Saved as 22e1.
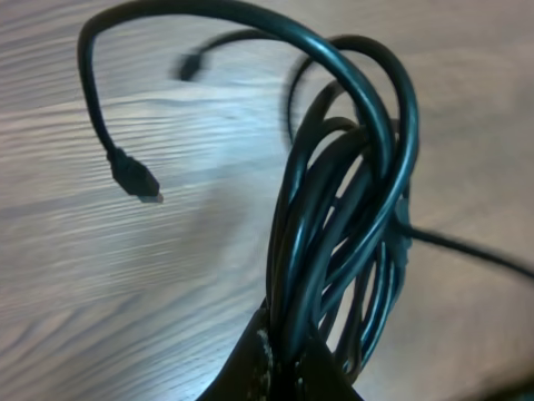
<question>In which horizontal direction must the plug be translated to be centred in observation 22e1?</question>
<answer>right</answer>
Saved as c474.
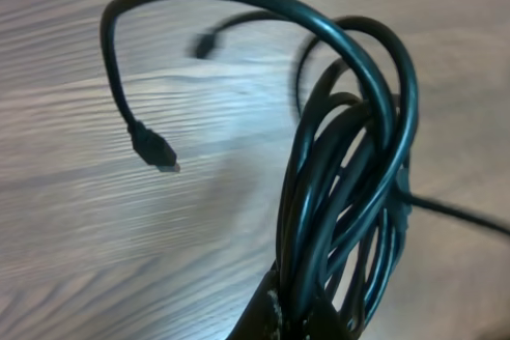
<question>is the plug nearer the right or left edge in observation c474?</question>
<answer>left</answer>
